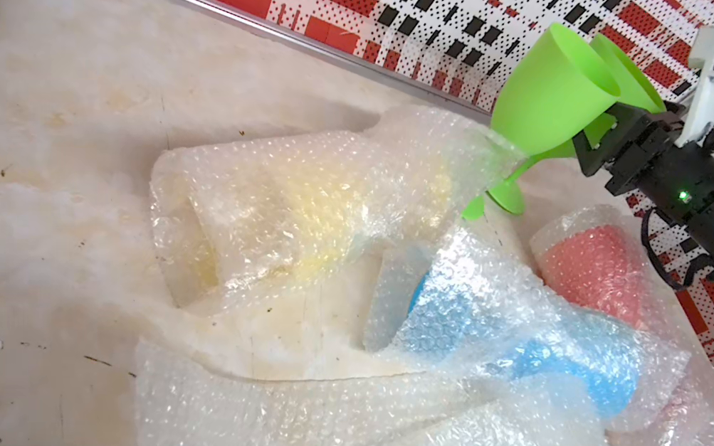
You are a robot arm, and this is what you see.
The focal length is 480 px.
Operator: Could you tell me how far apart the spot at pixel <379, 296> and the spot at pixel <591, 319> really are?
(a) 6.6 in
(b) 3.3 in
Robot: a
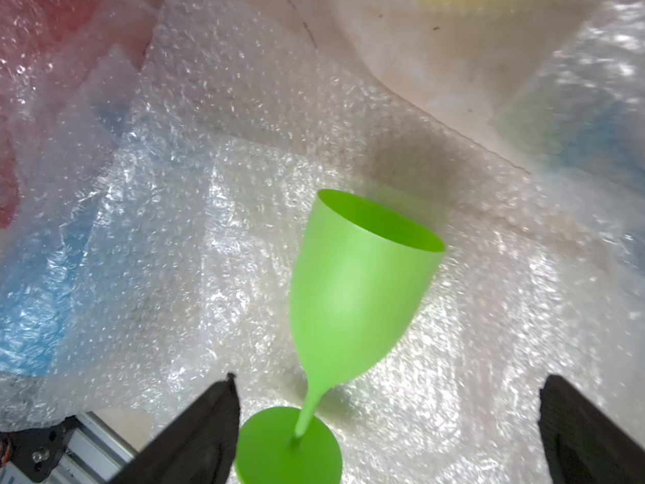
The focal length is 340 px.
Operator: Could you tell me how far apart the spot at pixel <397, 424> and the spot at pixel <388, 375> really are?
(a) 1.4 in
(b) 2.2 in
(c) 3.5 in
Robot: a
